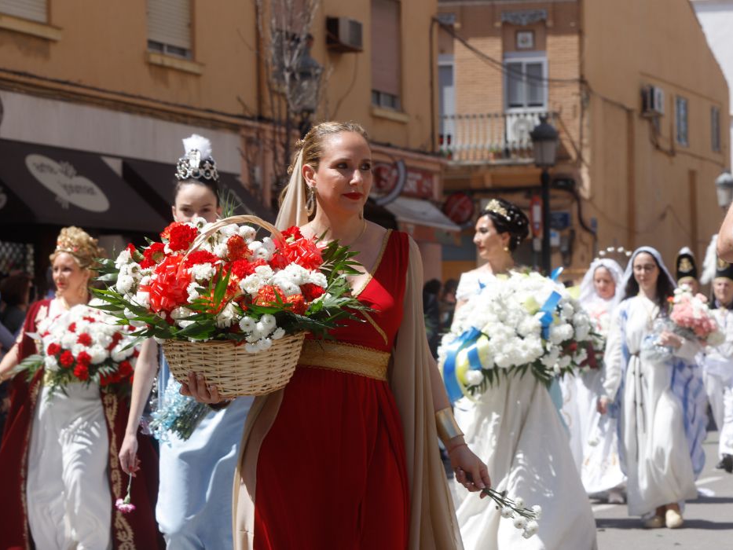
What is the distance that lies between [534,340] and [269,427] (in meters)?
4.00

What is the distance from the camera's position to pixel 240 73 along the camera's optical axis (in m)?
22.1

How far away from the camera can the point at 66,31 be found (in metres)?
18.2

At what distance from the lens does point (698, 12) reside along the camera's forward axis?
156ft

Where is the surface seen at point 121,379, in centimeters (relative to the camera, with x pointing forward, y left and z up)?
(887, 145, -62)

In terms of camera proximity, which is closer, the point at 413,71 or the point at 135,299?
the point at 135,299

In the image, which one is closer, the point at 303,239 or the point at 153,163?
the point at 303,239

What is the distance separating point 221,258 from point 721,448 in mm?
11181

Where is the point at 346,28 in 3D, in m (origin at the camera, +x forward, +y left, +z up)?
(24.25, 0.32, 3.98)

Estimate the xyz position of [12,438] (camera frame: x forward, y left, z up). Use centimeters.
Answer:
(888, 210, -97)

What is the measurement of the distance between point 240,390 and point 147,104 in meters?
15.5

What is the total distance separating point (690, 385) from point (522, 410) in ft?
10.8

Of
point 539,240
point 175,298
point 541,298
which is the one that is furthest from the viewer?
point 539,240

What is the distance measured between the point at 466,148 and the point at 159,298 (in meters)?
31.8

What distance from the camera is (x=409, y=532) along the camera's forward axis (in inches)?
192

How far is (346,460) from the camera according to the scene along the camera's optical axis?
4.79 meters

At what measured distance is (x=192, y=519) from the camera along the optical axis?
21.0 feet

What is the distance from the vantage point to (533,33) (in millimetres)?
35578

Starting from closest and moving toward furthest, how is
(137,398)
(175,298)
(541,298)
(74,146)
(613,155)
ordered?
(175,298), (137,398), (541,298), (74,146), (613,155)

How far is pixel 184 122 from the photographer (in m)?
20.7

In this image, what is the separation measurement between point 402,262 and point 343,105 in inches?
787

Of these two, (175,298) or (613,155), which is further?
(613,155)

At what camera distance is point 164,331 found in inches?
181
